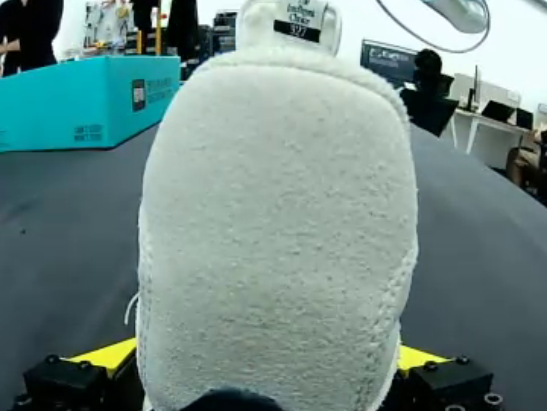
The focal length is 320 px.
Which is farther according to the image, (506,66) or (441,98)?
(506,66)

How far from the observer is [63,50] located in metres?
2.716

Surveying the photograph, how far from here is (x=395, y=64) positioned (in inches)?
110.32

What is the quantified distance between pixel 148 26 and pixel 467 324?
268.3cm

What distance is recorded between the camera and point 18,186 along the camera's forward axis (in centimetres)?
29.2

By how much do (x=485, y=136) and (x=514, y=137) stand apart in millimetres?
433

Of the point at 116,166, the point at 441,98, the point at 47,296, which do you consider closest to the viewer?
the point at 47,296

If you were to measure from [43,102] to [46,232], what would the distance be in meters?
0.316

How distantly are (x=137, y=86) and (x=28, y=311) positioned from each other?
45.4cm

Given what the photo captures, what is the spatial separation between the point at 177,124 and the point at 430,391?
3.17 inches

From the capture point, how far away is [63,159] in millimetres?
385

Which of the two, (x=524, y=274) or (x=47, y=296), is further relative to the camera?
(x=524, y=274)

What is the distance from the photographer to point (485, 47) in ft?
8.688

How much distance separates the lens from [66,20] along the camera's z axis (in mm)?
2606

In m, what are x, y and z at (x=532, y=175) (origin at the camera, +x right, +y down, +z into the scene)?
(2.599, -0.332, 2.434)

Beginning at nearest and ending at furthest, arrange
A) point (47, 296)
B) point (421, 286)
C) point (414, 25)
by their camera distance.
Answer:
1. point (47, 296)
2. point (421, 286)
3. point (414, 25)

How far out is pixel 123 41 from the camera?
107.08 inches

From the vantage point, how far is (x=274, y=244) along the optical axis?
0.168ft

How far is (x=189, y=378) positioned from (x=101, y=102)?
17.84 inches

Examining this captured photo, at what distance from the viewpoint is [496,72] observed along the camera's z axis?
107.90 inches

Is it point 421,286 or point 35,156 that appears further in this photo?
point 35,156

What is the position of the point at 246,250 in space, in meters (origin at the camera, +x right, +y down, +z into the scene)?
(-0.004, 0.007, 0.051)

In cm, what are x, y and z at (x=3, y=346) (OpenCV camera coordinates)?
(-13.8, 7.0, 10.9)
